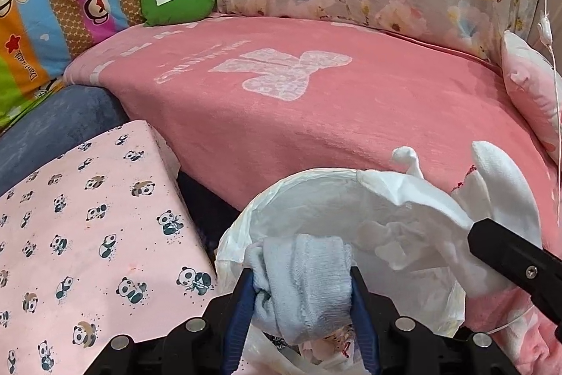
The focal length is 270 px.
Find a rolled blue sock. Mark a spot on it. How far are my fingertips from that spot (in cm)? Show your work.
Where the fingertips would meet: at (300, 276), depth ≈ 13.1 cm
Rolled blue sock: at (304, 286), depth ≈ 11.0 cm
Forward = object depth - fingertip depth = 11.0 - 13.1 = -2.1 cm
Right of the fingertips ≈ 0.2 cm
Down from the fingertips ≈ -0.1 cm
Total distance = √(forward² + right² + down²) = √((-2.1)² + 0.2² + (-0.1)²) = 2.1 cm
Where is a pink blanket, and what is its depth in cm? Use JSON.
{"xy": [338, 109], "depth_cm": 36.6}
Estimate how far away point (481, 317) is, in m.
0.340
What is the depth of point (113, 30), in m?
0.714
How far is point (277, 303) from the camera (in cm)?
10.7
